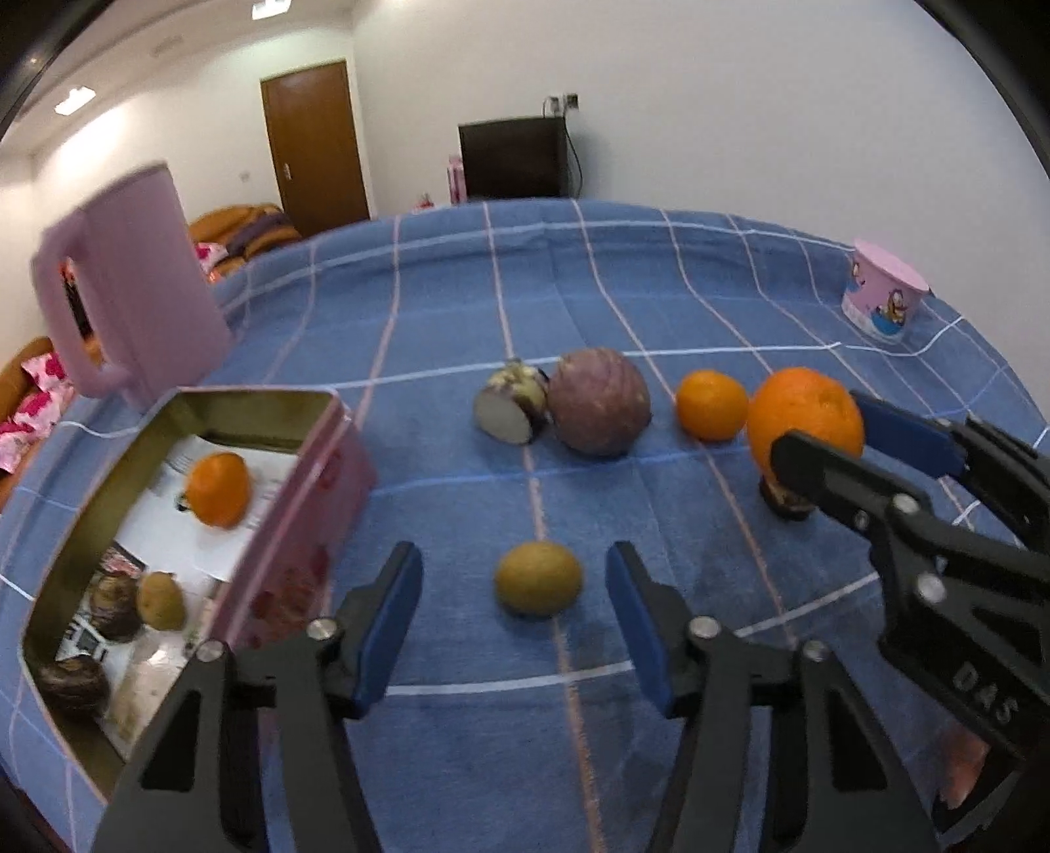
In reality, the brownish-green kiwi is 1.2 inches wide.
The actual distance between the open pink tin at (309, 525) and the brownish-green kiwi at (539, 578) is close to 3.4 inches.
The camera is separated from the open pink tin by 5.3 inches.
